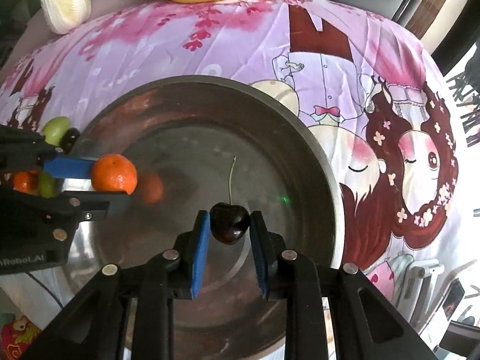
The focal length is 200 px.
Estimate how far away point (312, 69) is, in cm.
18.2
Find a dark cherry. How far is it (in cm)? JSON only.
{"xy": [230, 223], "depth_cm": 11.7}
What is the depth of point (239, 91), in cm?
14.4
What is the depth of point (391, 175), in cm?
14.0
